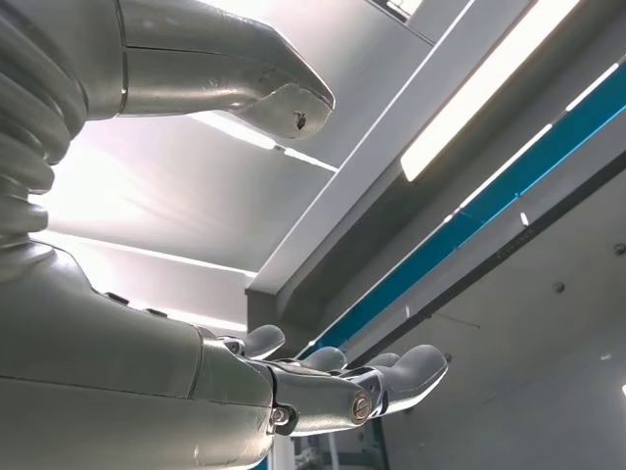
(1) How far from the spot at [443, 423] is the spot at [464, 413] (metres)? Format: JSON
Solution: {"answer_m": 0.122}
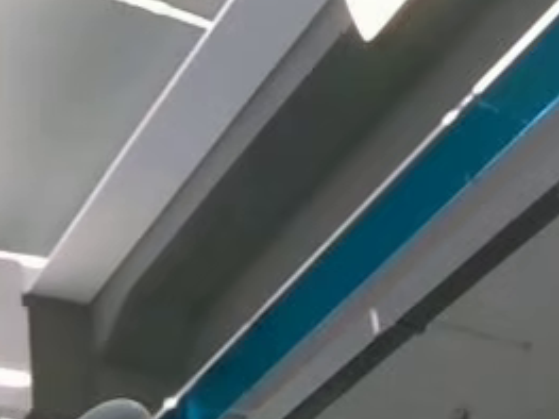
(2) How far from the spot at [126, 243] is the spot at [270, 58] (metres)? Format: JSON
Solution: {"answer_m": 0.608}
